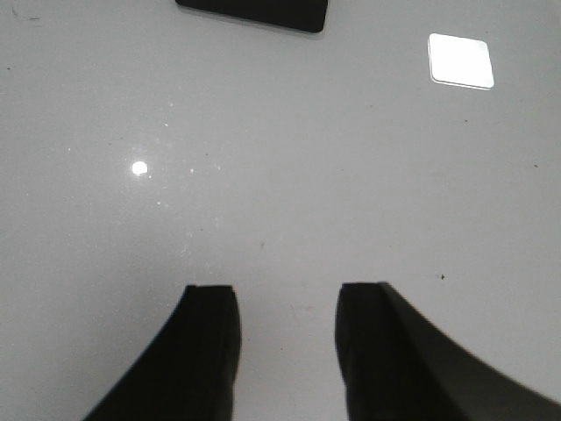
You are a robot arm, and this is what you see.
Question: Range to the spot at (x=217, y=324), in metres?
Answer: 0.095 m

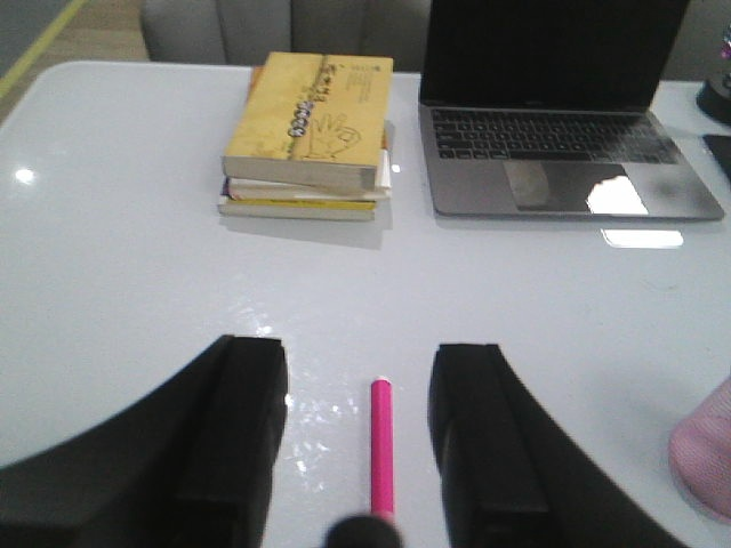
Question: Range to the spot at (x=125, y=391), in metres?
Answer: 0.416 m

